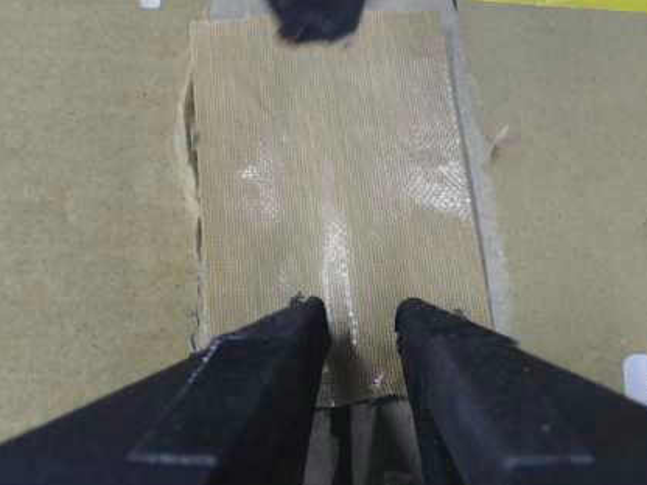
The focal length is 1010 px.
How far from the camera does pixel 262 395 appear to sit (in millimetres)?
108

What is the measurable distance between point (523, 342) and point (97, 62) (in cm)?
9.9

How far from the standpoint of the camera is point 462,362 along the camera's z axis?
0.127m

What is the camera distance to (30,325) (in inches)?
6.96

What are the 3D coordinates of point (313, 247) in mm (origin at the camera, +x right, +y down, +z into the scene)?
(-2, 1, 184)

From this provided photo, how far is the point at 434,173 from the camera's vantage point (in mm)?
194

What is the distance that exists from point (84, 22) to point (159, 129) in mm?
30

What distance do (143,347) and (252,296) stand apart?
0.021m

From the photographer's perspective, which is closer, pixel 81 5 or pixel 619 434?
pixel 619 434

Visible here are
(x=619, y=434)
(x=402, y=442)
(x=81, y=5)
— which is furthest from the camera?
(x=81, y=5)

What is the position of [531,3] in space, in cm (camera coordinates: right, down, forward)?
(4.4, -5.1, 21.6)

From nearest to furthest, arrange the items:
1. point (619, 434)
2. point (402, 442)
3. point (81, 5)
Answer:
point (619, 434) → point (402, 442) → point (81, 5)

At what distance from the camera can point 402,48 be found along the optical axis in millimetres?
206

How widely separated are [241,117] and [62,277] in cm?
4.5

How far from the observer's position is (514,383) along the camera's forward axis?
0.118m

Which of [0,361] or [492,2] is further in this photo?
[492,2]

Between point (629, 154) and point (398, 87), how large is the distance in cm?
4.8

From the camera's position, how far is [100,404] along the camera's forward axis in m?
0.115

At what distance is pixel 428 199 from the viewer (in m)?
0.191

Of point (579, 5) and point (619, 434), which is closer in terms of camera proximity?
point (619, 434)

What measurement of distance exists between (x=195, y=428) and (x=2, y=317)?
0.295 feet

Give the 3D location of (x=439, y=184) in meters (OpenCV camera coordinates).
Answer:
(0.022, -0.011, 0.193)

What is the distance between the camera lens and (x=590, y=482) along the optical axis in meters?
0.090
